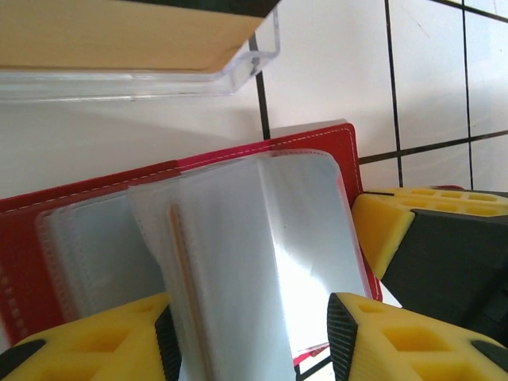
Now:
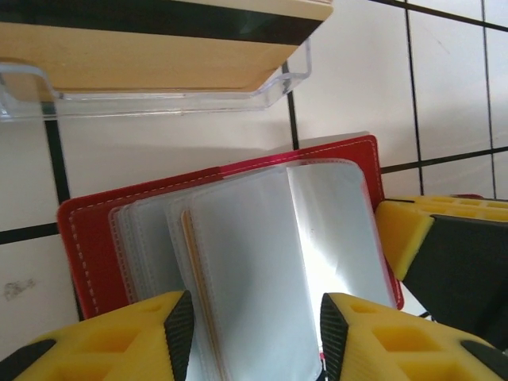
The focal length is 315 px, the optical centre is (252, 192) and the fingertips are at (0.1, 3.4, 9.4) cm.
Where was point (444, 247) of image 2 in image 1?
[425, 243]
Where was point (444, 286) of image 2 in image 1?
[424, 284]
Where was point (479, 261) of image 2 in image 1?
[461, 258]
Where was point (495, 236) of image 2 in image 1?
[478, 231]
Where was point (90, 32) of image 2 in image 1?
out of view
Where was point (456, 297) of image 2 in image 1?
[436, 296]
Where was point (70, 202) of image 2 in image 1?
out of view
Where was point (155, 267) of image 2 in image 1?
[94, 280]
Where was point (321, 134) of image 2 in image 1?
[294, 122]
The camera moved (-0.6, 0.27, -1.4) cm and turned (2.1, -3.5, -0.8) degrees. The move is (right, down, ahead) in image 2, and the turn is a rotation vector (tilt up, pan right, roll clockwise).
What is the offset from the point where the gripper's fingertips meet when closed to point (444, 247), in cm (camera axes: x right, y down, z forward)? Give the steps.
Match in image 1: (425, 243)
Lens distortion: small
With the camera's turn undone = (425, 243) rotated by (-2.1, 3.5, 0.8) degrees = (451, 260)
Parallax in y = 260 - 247 = 13 px
Pixels from centre = 260 - 192 = 68 px
Depth = (focal length * move down - pixels from centre * move ahead) / parallax = (315 * 0.27 - 68 * (-1.4)) / 13 = (85.05 - (-95.2)) / 13 = 180.25 / 13 = 13.9 cm
Right of the camera = (x - centre x) * depth / focal length = (444 - 252) * 13.9 / 315 = 8.5 cm
Down from the camera = (y - centre y) * depth / focal length = (247 - 192) * 13.9 / 315 = 2.4 cm
Offset = (right, down, depth) - fingertips = (8.5, 2.4, 13.9) - (0.1, 3.4, 9.4) = (8.4, -1.0, 4.5) cm
Would closing now pinch that exact spot? no
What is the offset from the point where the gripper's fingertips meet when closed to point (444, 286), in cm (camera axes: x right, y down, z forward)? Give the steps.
Match in image 1: (424, 284)
Lens distortion: small
With the camera's turn undone = (424, 284) rotated by (-2.1, 3.5, 0.8) degrees = (451, 303)
Parallax in y = 303 - 286 = 17 px
Pixels from centre = 303 - 192 = 111 px
Depth = (focal length * move down - pixels from centre * move ahead) / parallax = (315 * 0.27 - 111 * (-1.4)) / 17 = (85.05 - (-155.4)) / 17 = 240.45 / 17 = 14.1 cm
Right of the camera = (x - centre x) * depth / focal length = (444 - 252) * 14.1 / 315 = 8.6 cm
Down from the camera = (y - centre y) * depth / focal length = (286 - 192) * 14.1 / 315 = 4.2 cm
Offset = (right, down, depth) - fingertips = (8.6, 4.2, 14.1) - (0.1, 3.4, 9.4) = (8.5, 0.8, 4.7) cm
Would closing now pinch that exact spot? no
